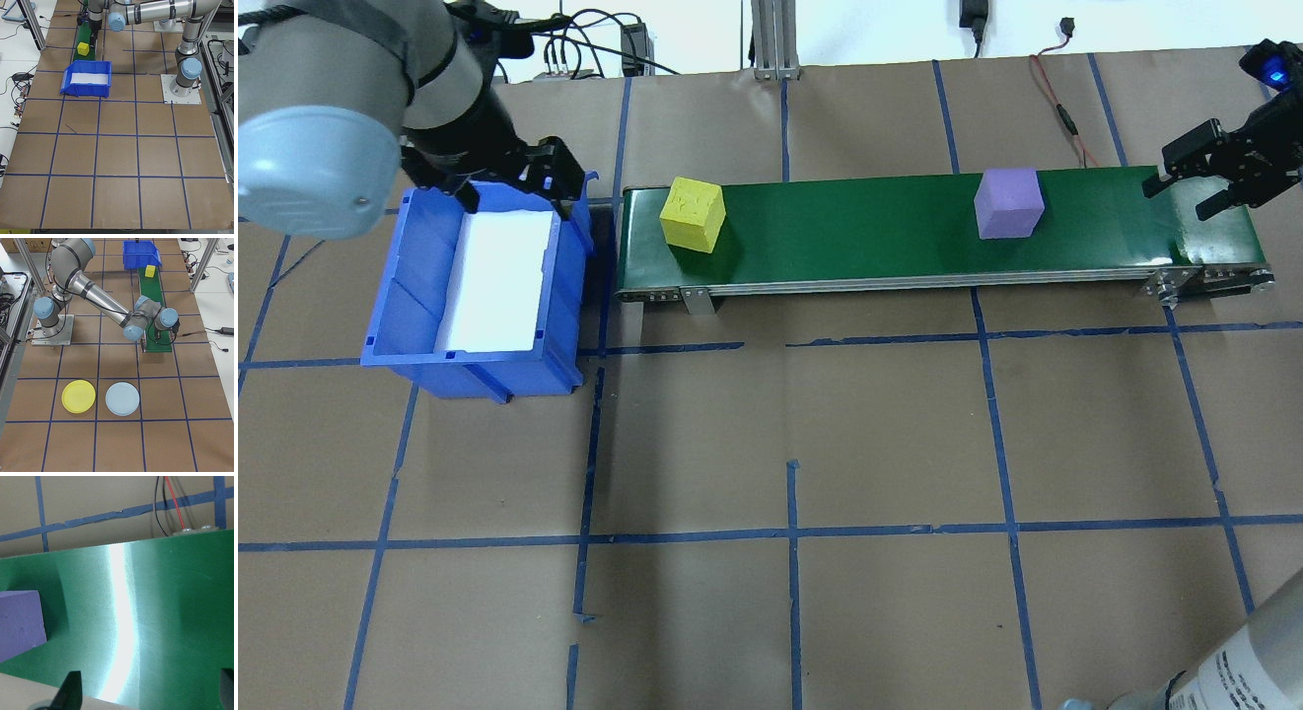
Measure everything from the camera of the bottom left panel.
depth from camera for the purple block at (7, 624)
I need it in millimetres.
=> roughly 225 millimetres
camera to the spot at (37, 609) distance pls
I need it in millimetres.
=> roughly 248 millimetres
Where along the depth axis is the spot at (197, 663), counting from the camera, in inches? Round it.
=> roughly 7 inches
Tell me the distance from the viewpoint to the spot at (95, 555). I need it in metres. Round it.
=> roughly 0.20 metres
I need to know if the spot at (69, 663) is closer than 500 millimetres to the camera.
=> yes
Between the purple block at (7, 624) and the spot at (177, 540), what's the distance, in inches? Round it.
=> roughly 7 inches
